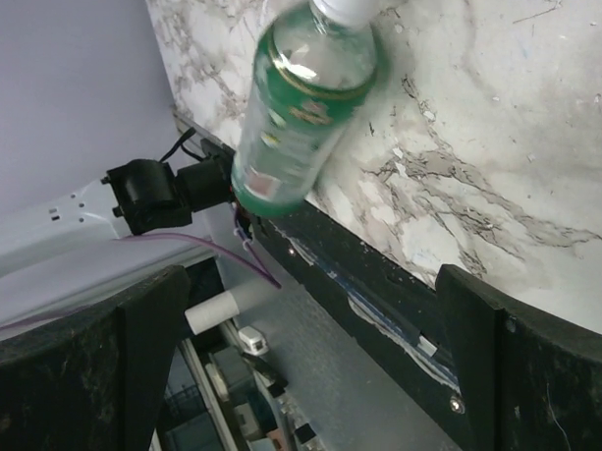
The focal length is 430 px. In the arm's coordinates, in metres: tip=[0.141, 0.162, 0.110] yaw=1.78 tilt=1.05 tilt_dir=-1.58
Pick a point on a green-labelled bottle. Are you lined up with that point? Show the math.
Green-labelled bottle: at (315, 57)
Where the gripper would land if lowered straight down: (506, 185)
Offset right in the image ≈ -0.084 m
Offset up in the image ≈ 0.040 m
Image right, in the arm's axes = (cos(yaw), sin(yaw)) = (cos(1.78), sin(1.78)) = (-0.208, 0.978)
Image up, in the arm's axes = (-sin(yaw), cos(yaw)) = (-0.978, -0.208)
Move = offset right * image right + offset up * image up = -0.084 * (-0.208, 0.978) + 0.040 * (-0.978, -0.208) = (-0.022, -0.090) m
New position = tip + move = (0.141, 0.162) + (-0.022, -0.090) = (0.119, 0.072) m
Distance to move = sqrt((-0.022)^2 + (-0.090)^2) = 0.093 m
Lined up (within 0.02 m)? 0.093 >= 0.02, so no
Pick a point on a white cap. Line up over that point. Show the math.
White cap: at (348, 1)
Where the gripper would land if lowered straight down: (506, 185)
Offset right in the image ≈ -0.072 m
Offset up in the image ≈ 0.065 m
Image right, in the arm's axes = (cos(yaw), sin(yaw)) = (cos(1.78), sin(1.78)) = (-0.208, 0.978)
Image up, in the arm's axes = (-sin(yaw), cos(yaw)) = (-0.978, -0.208)
Move = offset right * image right + offset up * image up = -0.072 * (-0.208, 0.978) + 0.065 * (-0.978, -0.208) = (-0.049, -0.084) m
New position = tip + move = (0.141, 0.162) + (-0.049, -0.084) = (0.092, 0.078) m
Distance to move = sqrt((-0.049)^2 + (-0.084)^2) = 0.097 m
Lined up before moving (within 0.02 m)? 0.097 >= 0.02, so no
